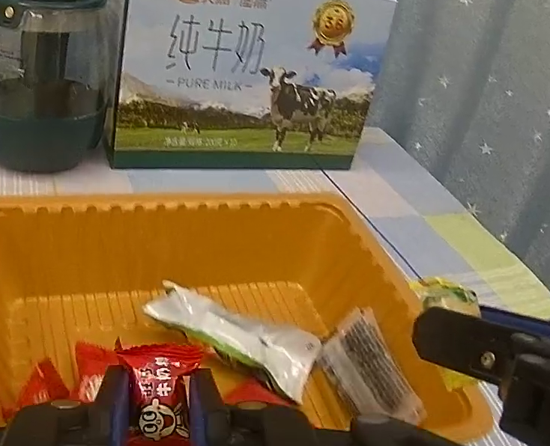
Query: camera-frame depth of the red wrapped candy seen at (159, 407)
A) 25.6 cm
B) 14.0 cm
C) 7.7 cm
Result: B)
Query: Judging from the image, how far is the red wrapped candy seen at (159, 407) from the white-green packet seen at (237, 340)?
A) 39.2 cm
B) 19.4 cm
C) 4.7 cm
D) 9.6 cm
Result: B)
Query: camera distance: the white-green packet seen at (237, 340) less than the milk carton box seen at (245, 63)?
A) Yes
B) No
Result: A)
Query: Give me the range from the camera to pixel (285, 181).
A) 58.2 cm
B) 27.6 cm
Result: A)
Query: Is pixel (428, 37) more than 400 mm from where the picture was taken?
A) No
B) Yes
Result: B)
